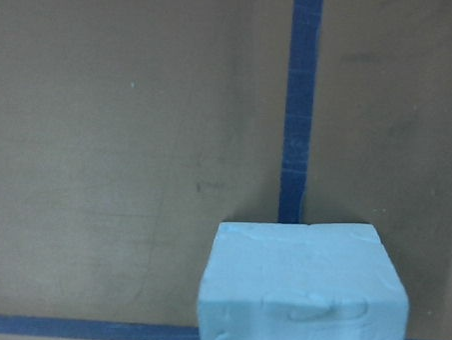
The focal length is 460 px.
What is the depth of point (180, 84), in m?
0.168
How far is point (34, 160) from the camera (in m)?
0.177
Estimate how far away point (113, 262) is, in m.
0.191
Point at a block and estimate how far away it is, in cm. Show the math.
Location: (299, 330)
Opposite edges: (200, 331), (405, 331)
Size in pixels = 405 - 200 = 205 px
Actual size ≈ 5.8 cm
Depth = focal length · actual size / size in pixels = 460 · 5.8 / 205 = 13.0 cm
